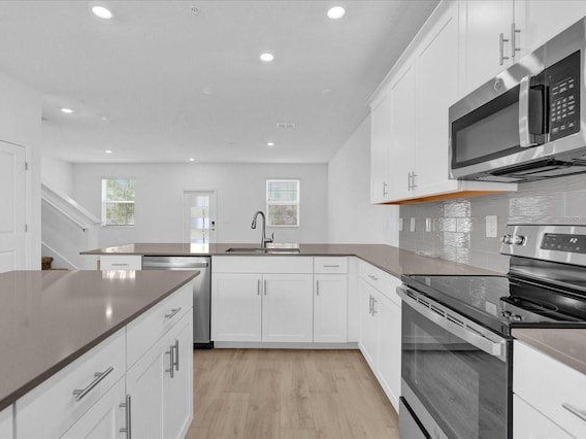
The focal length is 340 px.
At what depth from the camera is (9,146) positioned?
135 inches

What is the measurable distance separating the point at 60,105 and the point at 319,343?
413cm

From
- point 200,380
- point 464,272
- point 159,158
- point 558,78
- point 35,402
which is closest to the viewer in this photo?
point 35,402

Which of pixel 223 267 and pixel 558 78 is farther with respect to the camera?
pixel 223 267

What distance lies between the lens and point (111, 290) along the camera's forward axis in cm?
137

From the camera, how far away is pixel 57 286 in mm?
1397

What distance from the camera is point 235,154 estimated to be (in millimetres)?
7020

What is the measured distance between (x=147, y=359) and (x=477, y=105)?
1.65m

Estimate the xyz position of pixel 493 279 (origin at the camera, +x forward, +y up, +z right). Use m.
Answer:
(1.62, -0.28, 0.94)

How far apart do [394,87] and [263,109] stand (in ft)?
6.76

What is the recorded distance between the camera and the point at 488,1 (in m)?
1.43

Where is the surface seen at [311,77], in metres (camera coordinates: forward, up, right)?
(3.24, 1.36, 0.17)

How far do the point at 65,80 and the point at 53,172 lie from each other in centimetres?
539

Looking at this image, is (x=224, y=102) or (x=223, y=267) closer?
(x=223, y=267)

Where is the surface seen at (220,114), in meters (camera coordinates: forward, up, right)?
(4.37, 1.37, -0.95)

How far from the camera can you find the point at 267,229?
8.31 m

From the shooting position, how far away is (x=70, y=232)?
5789mm

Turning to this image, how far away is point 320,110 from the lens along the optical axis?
4220 millimetres

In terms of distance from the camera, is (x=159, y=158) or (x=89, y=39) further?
(x=159, y=158)

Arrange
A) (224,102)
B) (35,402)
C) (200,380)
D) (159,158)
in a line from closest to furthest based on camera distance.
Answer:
(35,402)
(200,380)
(224,102)
(159,158)

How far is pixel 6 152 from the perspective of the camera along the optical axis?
3.38m

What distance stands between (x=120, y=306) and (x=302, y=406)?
154cm

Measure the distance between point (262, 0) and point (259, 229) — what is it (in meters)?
6.42
